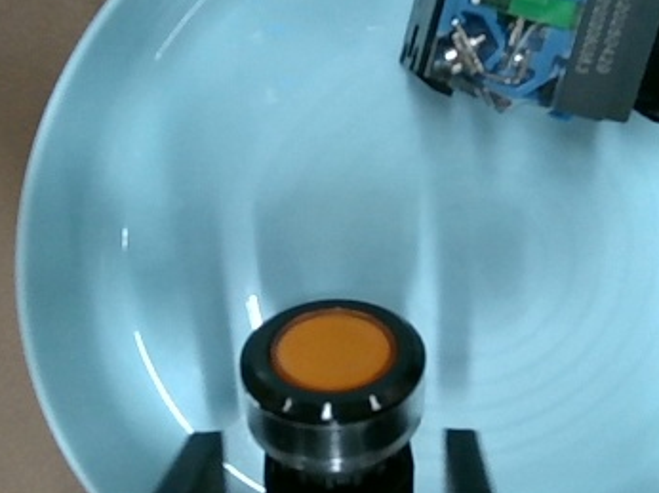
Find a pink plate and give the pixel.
This photo doesn't show any pink plate.
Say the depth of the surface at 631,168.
The surface at 631,168 sits about 16.0 cm away.
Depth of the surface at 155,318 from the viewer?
16.4 cm, roughly.
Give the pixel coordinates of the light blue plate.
149,204
